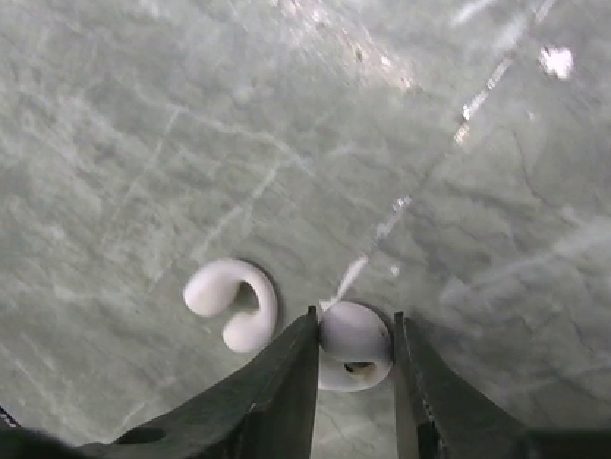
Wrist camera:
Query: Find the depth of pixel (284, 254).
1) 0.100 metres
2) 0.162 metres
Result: 2
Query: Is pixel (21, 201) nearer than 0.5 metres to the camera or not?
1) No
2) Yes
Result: 2
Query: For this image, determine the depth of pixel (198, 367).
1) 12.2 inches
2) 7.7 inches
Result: 2
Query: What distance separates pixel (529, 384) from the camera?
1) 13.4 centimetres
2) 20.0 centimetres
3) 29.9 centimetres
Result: 1
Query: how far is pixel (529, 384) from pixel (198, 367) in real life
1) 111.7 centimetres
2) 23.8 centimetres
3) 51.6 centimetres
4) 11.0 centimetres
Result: 4
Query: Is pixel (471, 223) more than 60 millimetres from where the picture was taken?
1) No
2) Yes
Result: 2
